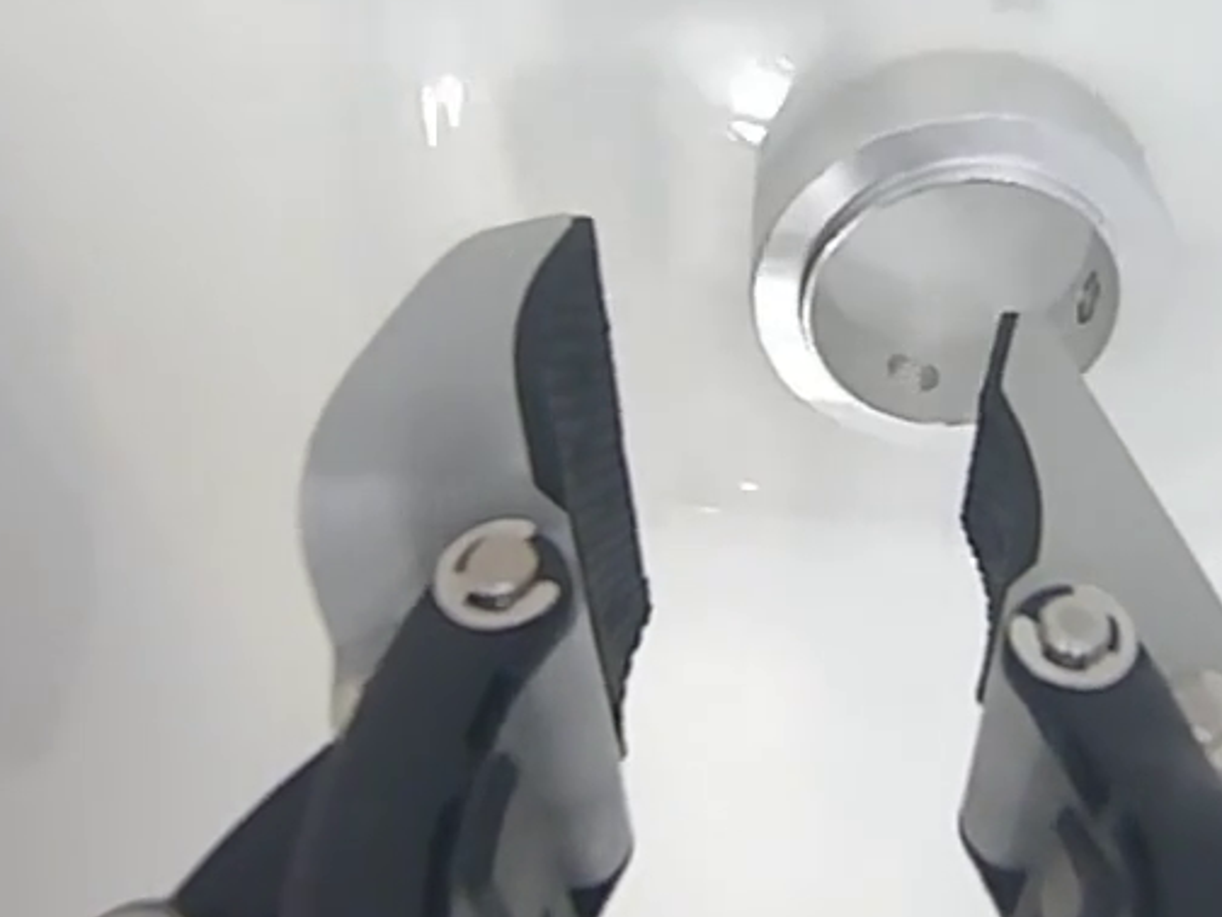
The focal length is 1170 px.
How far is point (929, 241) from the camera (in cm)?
13.7
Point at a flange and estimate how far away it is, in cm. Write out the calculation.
Pixel: (937, 197)
Edge pixels: (757, 237), (1160, 237)
Size in the image = 1160 - 757 = 403 px
Physical size ≈ 4.7 cm
Depth = focal length · physical size / size in the image = 1170 · 4.7 / 403 = 13.6 cm
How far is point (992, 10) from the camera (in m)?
0.12
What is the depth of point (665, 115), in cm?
13.3
